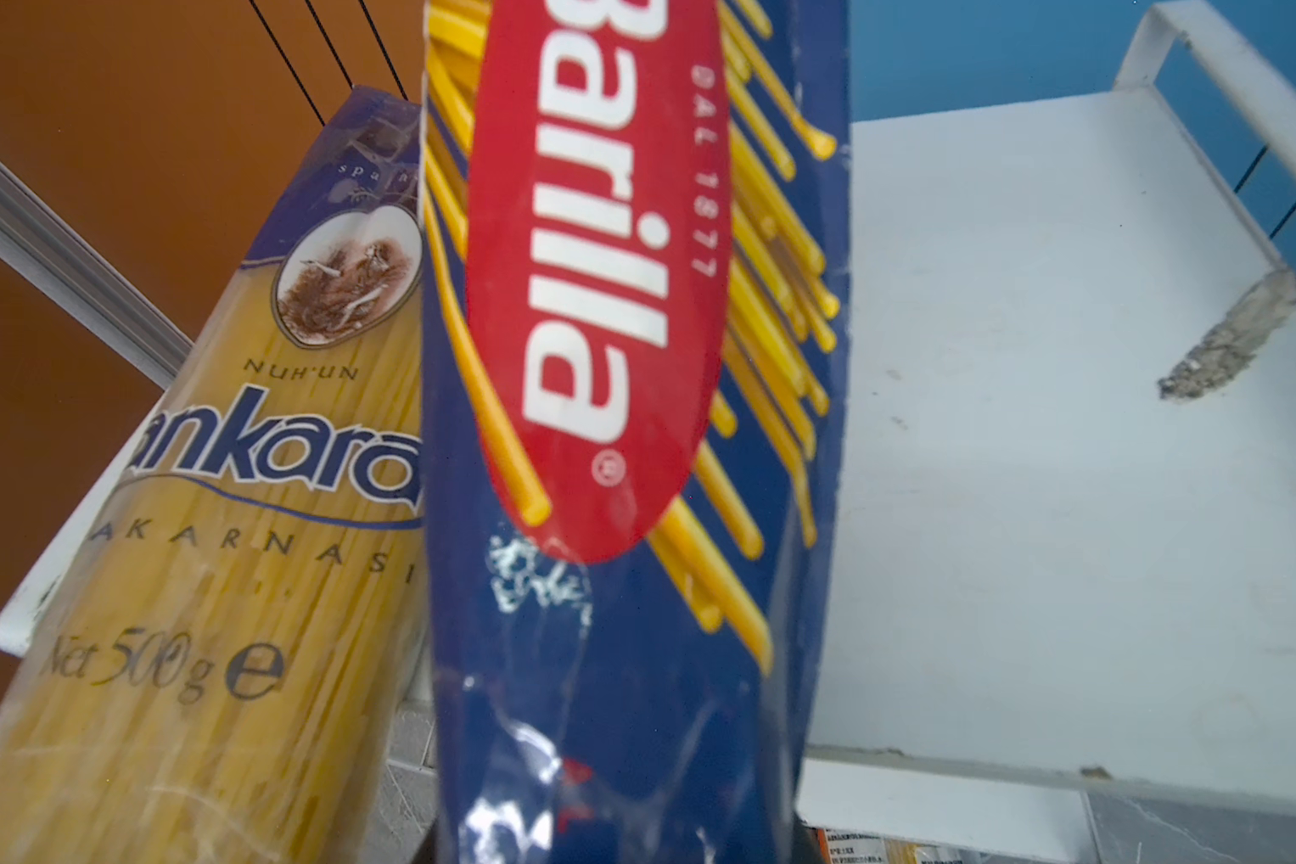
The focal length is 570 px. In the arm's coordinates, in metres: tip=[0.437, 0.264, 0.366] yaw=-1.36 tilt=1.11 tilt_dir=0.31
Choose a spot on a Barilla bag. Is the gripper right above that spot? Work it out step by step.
Barilla bag: at (634, 147)
Spot straight below the gripper: (650, 788)
Offset right in the picture ≈ 0.014 m, after correcting for the viewing angle (in raw pixels, the point is left of the landing spot)
Offset up in the picture ≈ 0.048 m
Picture right, in the arm's axes = (cos(yaw), sin(yaw)) = (cos(-1.36), sin(-1.36)) = (0.209, -0.978)
Picture up, in the arm's axes = (-sin(yaw), cos(yaw)) = (0.978, 0.209)
Move = offset right * picture right + offset up * picture up = 0.014 * (0.209, -0.978) + 0.048 * (0.978, 0.209) = (0.050, -0.004) m
New position = tip + move = (0.437, 0.264) + (0.050, -0.004) = (0.487, 0.260) m
Length of the move = sqrt(0.050^2 + (-0.004)^2) = 0.050 m
Lined up (within 0.02 m)? 0.050 >= 0.02, so no
